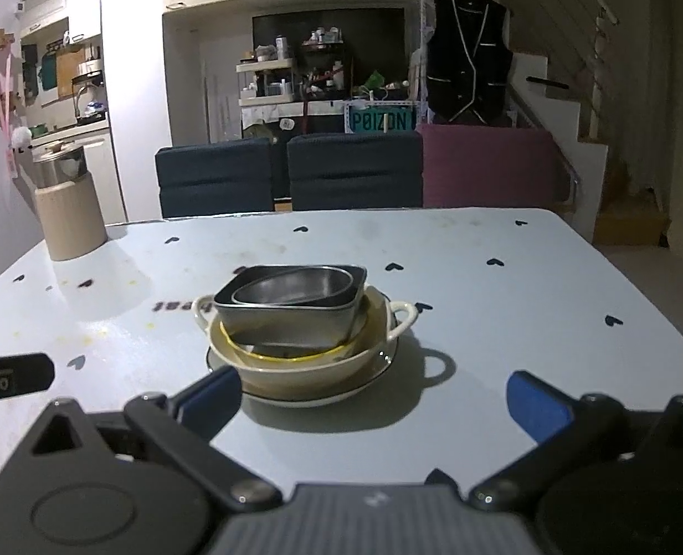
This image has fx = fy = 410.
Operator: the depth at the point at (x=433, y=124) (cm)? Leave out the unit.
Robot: 194.1
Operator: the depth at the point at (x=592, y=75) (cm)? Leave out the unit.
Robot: 173.4
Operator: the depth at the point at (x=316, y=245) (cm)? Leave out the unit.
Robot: 75.3
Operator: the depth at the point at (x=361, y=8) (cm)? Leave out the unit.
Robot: 207.3
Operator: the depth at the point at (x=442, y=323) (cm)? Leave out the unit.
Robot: 52.6
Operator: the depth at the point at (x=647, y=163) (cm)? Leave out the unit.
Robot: 206.2
